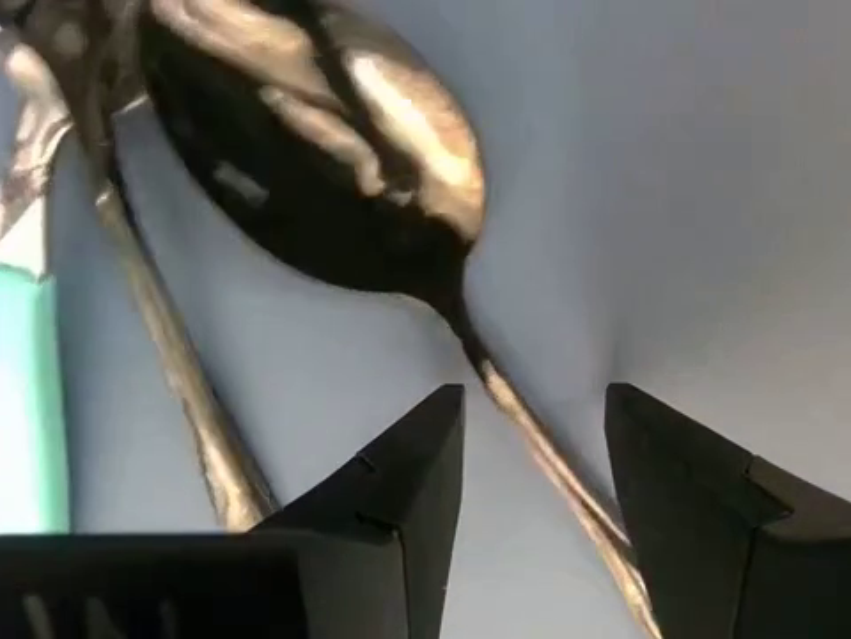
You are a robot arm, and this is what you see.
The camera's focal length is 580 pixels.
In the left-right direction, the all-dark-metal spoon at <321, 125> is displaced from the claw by 0.038 meters left.
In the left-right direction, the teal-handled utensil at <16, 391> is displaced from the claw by 0.102 meters left.
